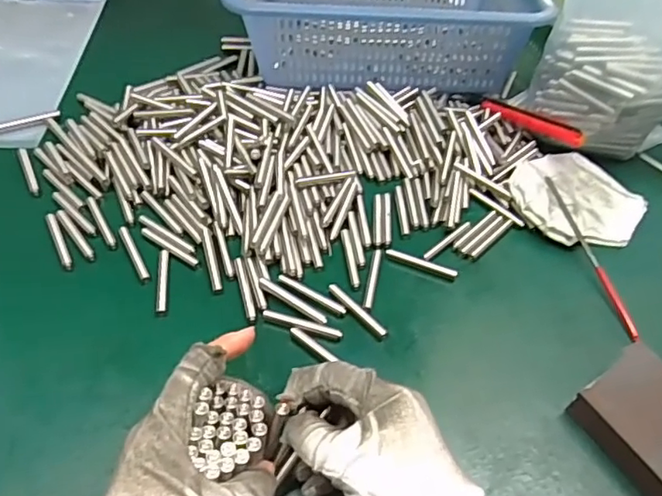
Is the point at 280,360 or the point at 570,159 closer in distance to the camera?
the point at 280,360

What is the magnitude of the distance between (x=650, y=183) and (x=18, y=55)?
0.66m

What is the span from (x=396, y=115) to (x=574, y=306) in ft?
0.80

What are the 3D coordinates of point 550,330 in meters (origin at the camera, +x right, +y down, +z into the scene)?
(0.167, 0.063, 0.428)

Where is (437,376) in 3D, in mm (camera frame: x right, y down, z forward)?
(75, 90, 396)

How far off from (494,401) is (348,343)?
0.11m

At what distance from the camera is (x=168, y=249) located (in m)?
0.46

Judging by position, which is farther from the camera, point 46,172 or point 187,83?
point 187,83

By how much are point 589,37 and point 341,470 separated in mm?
449

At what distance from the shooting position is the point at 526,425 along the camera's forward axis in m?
0.37

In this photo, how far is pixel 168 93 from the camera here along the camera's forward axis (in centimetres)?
58.3

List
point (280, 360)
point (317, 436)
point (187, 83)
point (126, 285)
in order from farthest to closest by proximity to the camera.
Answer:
point (187, 83)
point (126, 285)
point (280, 360)
point (317, 436)

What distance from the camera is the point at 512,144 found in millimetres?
560

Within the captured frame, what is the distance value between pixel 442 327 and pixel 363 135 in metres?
0.21

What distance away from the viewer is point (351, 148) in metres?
0.54

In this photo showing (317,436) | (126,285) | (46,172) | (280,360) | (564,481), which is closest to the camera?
(317,436)

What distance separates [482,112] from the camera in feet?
1.90

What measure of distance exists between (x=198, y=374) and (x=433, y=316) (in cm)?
19.3

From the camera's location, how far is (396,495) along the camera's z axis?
275 millimetres

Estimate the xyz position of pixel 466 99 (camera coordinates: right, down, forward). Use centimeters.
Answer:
(14.2, -15.5, 60.0)

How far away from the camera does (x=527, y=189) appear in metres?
0.49

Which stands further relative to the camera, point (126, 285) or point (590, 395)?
point (126, 285)

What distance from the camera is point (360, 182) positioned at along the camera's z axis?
0.52 m
